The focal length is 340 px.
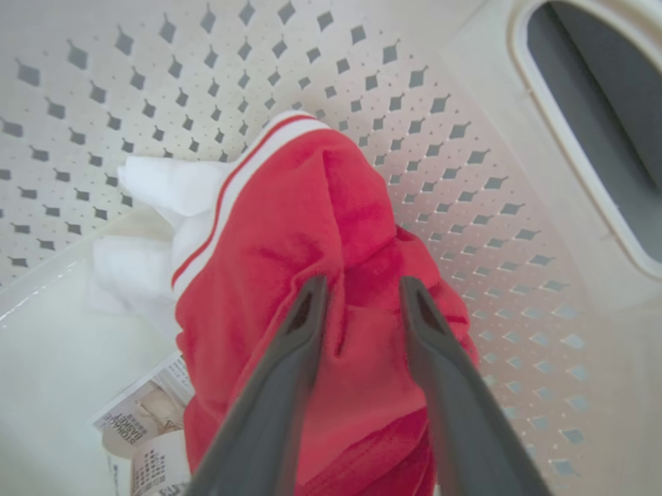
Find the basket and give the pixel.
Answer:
(33, 138)

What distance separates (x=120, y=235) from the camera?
15.9 cm

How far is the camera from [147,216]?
0.534 feet

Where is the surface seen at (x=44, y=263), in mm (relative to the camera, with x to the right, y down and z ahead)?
(-132, 7, 166)

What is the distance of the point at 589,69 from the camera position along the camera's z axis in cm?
24.4

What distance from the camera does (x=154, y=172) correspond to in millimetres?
144

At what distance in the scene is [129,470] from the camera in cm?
14.9

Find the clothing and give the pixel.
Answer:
[316, 207]

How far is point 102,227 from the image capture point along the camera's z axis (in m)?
0.154

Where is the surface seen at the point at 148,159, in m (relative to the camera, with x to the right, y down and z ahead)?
(-0.073, -0.036, 0.142)

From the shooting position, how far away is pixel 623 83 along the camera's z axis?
0.223m

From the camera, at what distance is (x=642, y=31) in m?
0.059
